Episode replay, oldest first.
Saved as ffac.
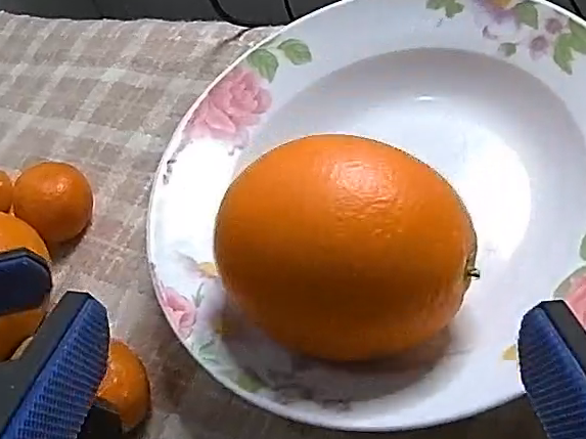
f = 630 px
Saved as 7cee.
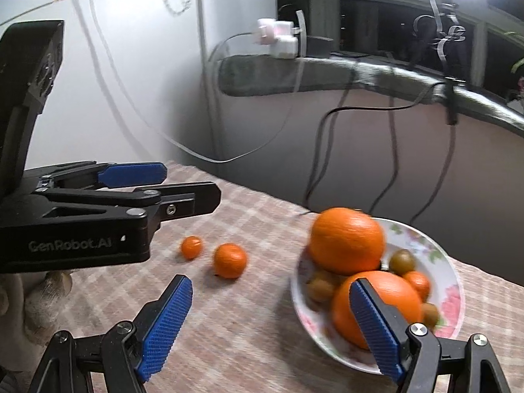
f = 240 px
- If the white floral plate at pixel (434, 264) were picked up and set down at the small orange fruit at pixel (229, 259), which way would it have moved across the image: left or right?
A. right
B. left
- B. left
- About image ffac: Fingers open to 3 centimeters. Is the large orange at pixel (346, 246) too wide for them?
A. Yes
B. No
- A. Yes
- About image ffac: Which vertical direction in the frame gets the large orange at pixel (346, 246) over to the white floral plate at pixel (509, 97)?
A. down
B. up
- B. up
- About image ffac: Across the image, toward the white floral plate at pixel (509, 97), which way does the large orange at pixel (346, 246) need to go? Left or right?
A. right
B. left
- A. right
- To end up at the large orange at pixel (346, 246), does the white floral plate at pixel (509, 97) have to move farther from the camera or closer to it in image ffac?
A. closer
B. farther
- A. closer
